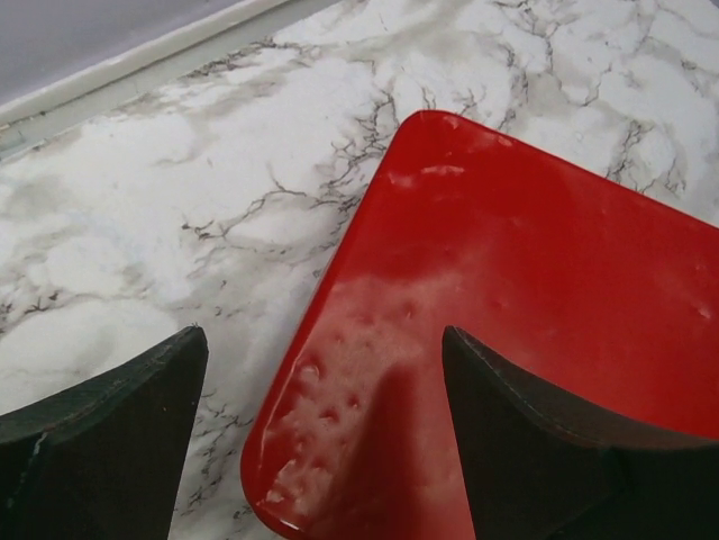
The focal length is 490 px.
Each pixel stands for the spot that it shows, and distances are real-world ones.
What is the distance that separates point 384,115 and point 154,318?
174 mm

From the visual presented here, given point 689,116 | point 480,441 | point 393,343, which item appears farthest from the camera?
point 689,116

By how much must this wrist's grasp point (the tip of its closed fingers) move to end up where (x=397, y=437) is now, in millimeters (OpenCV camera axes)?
(24, 35, 13)

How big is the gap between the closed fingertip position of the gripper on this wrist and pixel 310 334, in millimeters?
22

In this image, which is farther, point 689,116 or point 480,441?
point 689,116

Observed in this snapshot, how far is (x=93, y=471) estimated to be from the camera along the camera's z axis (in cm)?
8.0

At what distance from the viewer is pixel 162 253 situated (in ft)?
0.759

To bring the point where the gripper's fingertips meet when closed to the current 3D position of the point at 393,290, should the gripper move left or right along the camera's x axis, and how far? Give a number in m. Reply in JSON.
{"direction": "right", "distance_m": 0.024}

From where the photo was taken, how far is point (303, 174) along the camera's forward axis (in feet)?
0.868

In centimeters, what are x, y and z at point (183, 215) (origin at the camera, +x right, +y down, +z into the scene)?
(-8.8, -2.7, 24.1)

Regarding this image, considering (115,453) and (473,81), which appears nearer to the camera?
(115,453)

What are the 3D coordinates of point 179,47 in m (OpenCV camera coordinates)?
(-0.104, -0.127, 0.276)

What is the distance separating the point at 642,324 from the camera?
0.197 metres

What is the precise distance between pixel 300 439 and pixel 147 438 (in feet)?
0.205

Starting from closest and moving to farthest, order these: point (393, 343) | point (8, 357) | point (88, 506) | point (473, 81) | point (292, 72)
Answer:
point (88, 506) → point (393, 343) → point (8, 357) → point (292, 72) → point (473, 81)

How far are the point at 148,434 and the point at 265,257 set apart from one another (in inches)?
5.77

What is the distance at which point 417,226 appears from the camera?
194 millimetres

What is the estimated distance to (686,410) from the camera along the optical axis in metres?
0.186

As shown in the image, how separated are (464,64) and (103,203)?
23.7 cm

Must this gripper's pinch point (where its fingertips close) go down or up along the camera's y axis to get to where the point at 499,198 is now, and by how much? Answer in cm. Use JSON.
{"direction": "up", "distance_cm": 5.1}

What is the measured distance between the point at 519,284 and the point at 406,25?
0.215m

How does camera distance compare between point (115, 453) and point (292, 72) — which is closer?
point (115, 453)

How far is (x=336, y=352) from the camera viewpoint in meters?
0.169

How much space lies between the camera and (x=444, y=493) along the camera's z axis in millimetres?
158

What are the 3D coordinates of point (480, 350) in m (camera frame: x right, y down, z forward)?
(0.030, 0.020, 0.121)

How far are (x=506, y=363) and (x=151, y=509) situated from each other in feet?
0.278

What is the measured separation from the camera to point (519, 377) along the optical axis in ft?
0.334
